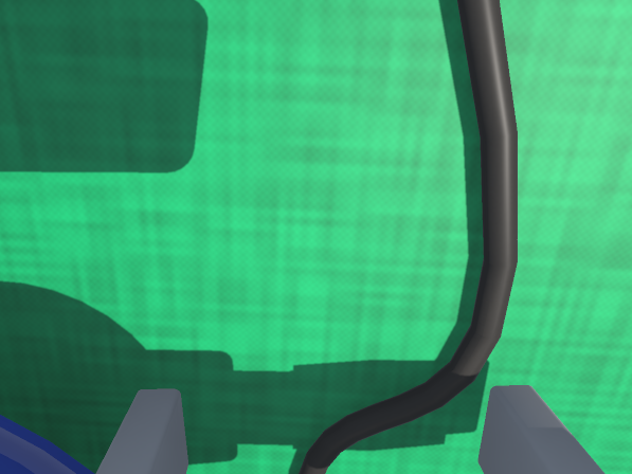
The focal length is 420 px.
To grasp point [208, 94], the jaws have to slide left.
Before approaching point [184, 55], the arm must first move 0.03 m to the left and 0.08 m up.
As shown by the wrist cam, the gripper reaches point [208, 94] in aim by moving up.
